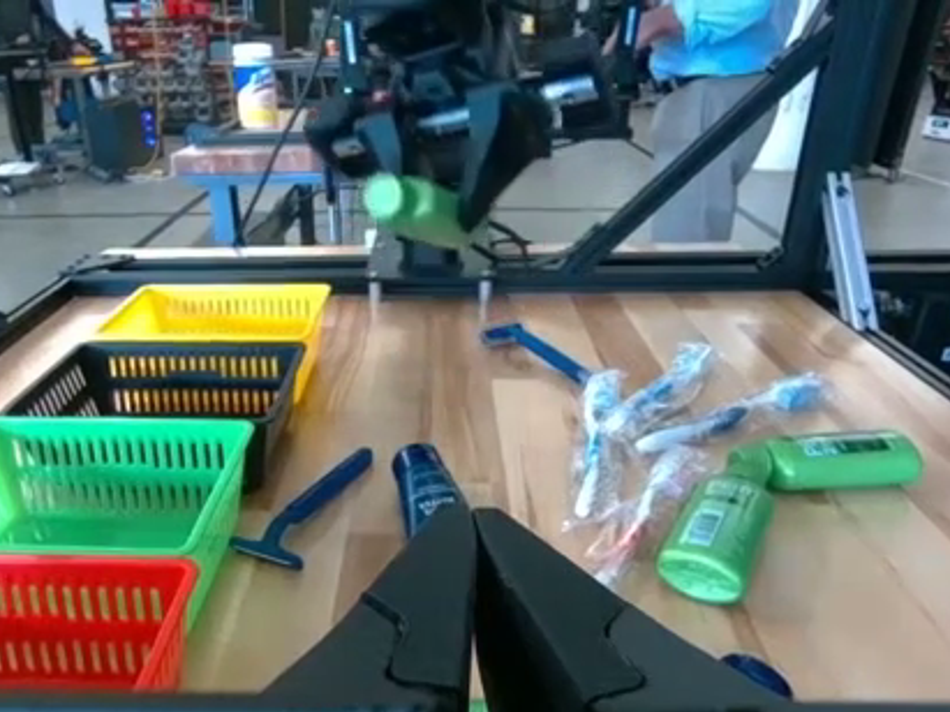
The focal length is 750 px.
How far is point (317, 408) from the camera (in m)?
0.532
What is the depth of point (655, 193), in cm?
69.4
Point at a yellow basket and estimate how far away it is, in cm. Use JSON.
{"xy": [172, 313], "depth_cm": 61.4}
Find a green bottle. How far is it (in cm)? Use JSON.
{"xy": [407, 204], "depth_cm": 39.6}
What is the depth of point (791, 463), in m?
0.404
